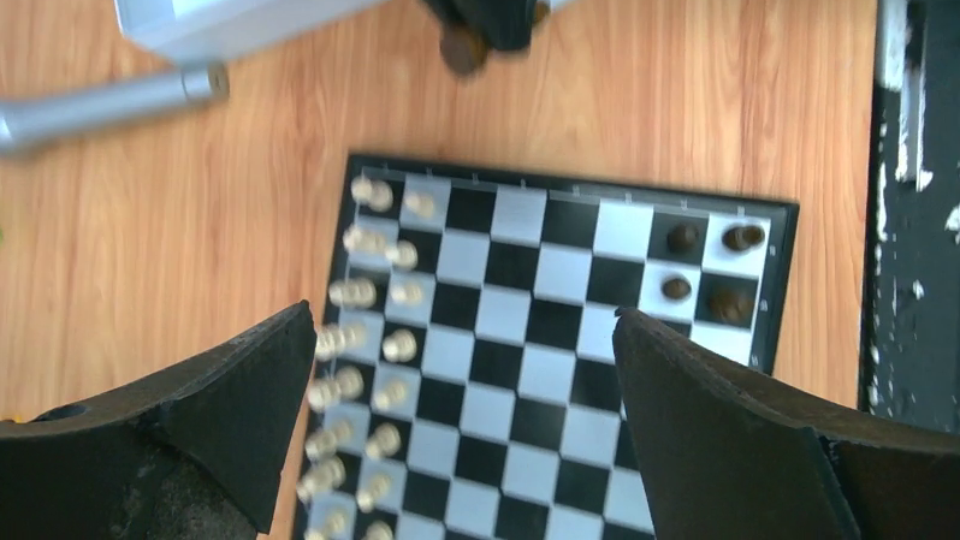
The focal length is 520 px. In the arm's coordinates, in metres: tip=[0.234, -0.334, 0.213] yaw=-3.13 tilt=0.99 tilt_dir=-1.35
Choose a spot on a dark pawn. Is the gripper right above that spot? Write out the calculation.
Dark pawn: at (745, 236)
Spot straight below the gripper: (549, 303)
Offset right in the picture ~ 0.111 m
Offset up in the picture ~ 0.041 m
Picture right, in the arm's axes = (cos(yaw), sin(yaw)) = (cos(-3.13), sin(-3.13)) = (-1.000, -0.012)
Picture up, in the arm's axes = (-sin(yaw), cos(yaw)) = (0.012, -1.000)
Move = offset right * picture right + offset up * picture up = 0.111 * (-1.000, -0.012) + 0.041 * (0.012, -1.000) = (-0.111, -0.042) m
New position = tip + move = (0.234, -0.334) + (-0.111, -0.042) = (0.123, -0.376) m
Distance to move = sqrt((-0.111)**2 + (-0.042)**2) = 0.119 m
Lined up (within 0.02 m)? 0.119 >= 0.02, so no
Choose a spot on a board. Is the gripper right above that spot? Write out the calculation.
Board: at (550, 250)
Spot straight below the gripper: (549, 303)
Offset right in the picture ~ 0.000 m
Offset up in the picture ~ 0.033 m
Picture right, in the arm's axes = (cos(yaw), sin(yaw)) = (cos(-3.13), sin(-3.13)) = (-1.000, -0.012)
Picture up, in the arm's axes = (-sin(yaw), cos(yaw)) = (0.012, -1.000)
Move = offset right * picture right + offset up * picture up = 0.000 * (-1.000, -0.012) + 0.033 * (0.012, -1.000) = (0.000, -0.033) m
New position = tip + move = (0.234, -0.334) + (0.000, -0.033) = (0.234, -0.367) m
Distance to move = sqrt(0.000**2 + (-0.033)**2) = 0.033 m
Lined up (within 0.02 m)? 0.033 >= 0.02, so no
